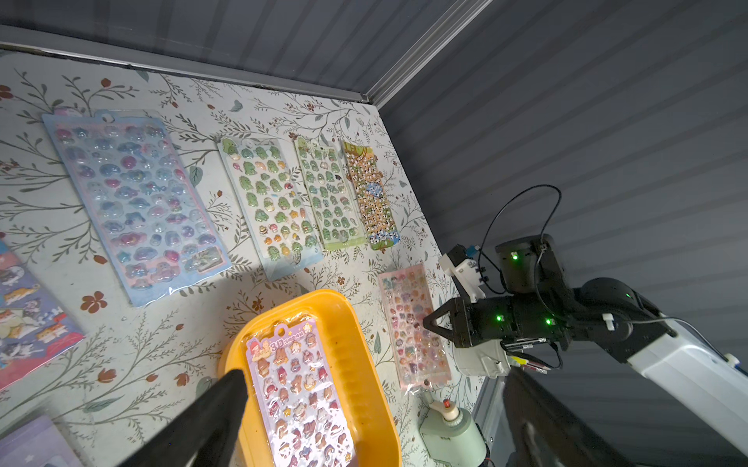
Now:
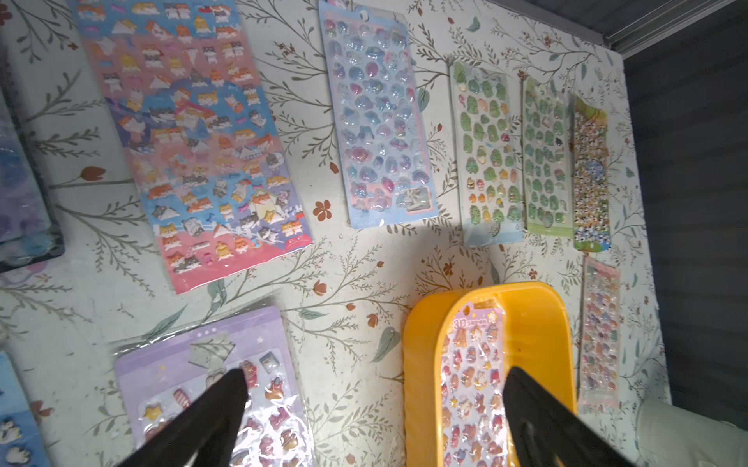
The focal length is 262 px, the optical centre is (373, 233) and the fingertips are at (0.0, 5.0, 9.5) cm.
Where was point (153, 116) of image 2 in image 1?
out of view
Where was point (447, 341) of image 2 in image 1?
[265, 364]
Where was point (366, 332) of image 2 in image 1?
[177, 392]
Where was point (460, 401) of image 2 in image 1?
[293, 408]
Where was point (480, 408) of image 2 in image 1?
[315, 403]
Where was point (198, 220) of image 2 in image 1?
out of view
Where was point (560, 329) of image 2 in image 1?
[351, 316]
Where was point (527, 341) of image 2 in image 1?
[339, 334]
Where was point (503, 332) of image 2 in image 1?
[321, 335]
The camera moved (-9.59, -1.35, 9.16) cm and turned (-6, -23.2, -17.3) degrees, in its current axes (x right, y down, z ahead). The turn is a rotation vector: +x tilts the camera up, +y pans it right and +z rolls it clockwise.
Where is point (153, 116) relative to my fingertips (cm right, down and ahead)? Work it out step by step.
In image 1: out of view, so can't triangulate
Depth ~ 17.3 cm
Right of the camera ~ -14.6 cm
Down from the camera ~ -7.3 cm
From the fingertips = (right, down, depth) - fingertips = (-14.6, -7.3, 17.3) - (0.0, 5.0, 9.5) = (-14.6, -12.3, 7.8) cm
Between the fingers? no
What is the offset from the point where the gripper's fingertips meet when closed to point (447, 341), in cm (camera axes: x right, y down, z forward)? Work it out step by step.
In image 1: (265, 364)
Lens distortion: small
Corrected for the turn = (265, 364) rotated by (6, 23.2, 17.3) degrees = (352, 303)
Disparity in x = 352 - 447 = -95 px
Pixels from centre = 352 - 373 = -21 px
Depth = (focal length * move right - pixels from centre * move ahead) / disparity = (262 * (-9.59) - (-21) * 9.16) / (-95) = (-2512.58 - (-192.36)) / (-95) = -2320.22 / (-95) = 24.4 cm
Right of the camera ~ 6.9 cm
Down from the camera ~ 9.4 cm
From the fingertips = (right, down, depth) - fingertips = (6.9, 9.4, 24.4) - (0.0, 5.0, 9.5) = (6.9, 4.4, 14.9) cm
Between the fingers? no
